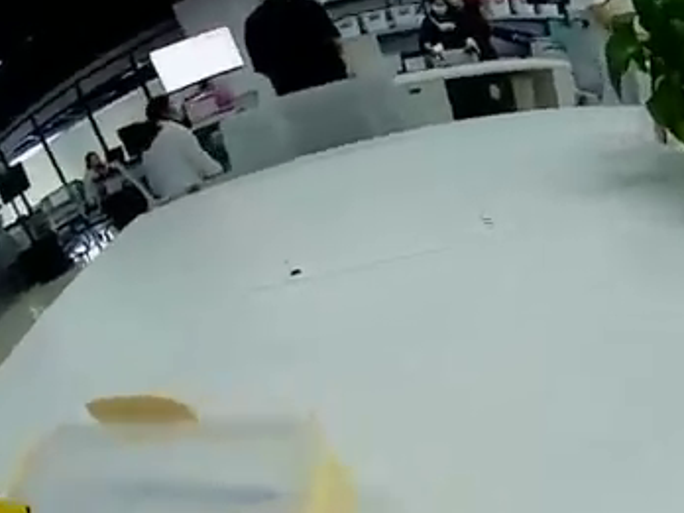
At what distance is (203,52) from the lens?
2.27m

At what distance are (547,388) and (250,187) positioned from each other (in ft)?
2.47

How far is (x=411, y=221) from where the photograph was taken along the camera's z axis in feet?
1.55

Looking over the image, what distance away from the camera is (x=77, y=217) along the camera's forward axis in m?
3.78

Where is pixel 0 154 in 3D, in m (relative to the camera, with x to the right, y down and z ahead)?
(-3.815, -1.454, 3.528)

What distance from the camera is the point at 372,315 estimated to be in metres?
0.33

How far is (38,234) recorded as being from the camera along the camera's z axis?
144.00 inches

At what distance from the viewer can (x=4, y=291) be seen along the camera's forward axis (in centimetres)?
335.5

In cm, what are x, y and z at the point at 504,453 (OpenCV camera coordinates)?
(8.8, 9.5, 18.5)

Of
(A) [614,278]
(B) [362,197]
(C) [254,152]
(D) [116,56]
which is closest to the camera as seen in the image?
(A) [614,278]

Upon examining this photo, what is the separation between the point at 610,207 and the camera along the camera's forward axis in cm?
39.5

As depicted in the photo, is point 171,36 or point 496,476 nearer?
point 496,476

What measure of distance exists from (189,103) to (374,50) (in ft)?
3.95

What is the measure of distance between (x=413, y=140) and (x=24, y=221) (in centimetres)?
443.9

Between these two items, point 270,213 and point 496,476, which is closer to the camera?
point 496,476

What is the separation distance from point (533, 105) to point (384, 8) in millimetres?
1960

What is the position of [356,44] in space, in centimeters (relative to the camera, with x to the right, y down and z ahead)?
(14.0, -129.8, 228.5)

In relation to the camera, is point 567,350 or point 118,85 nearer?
point 567,350

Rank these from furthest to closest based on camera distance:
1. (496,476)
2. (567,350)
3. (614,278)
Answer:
(614,278) → (567,350) → (496,476)

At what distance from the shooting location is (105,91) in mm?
3876

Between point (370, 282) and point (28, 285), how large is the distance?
15.314ft

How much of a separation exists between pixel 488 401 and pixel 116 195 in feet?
12.91

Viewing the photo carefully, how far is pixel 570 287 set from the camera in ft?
0.96
